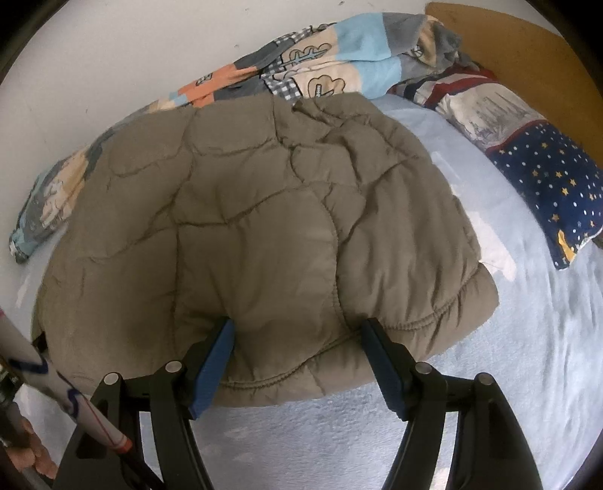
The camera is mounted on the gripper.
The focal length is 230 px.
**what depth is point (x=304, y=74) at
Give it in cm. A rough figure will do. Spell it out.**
thirty-seven centimetres

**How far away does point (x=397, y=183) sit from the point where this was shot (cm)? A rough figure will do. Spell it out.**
fourteen centimetres

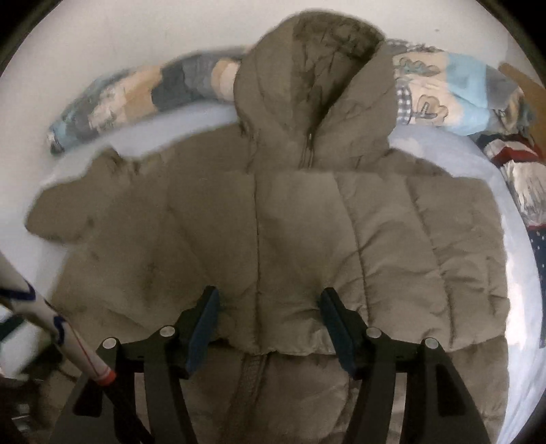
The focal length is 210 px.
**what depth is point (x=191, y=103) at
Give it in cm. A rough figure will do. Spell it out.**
forty-one centimetres

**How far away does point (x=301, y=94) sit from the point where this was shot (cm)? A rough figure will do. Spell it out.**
twenty-seven centimetres

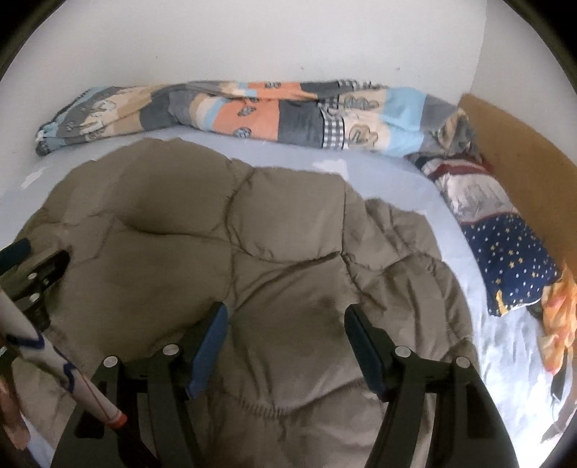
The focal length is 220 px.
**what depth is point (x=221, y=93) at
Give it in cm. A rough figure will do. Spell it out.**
fifty centimetres

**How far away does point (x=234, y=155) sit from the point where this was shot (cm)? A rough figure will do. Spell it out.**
forty-six centimetres

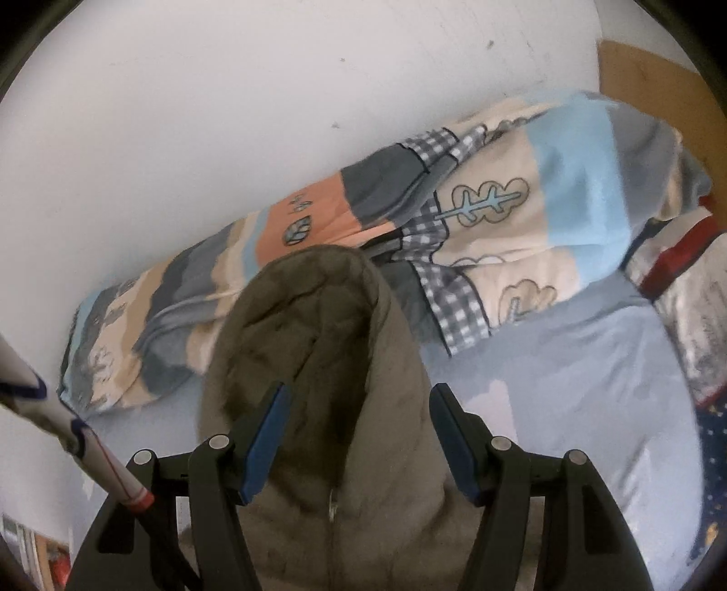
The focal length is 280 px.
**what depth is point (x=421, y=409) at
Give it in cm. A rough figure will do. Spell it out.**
twenty-one centimetres

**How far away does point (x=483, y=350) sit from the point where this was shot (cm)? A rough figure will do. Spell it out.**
thirty-three centimetres

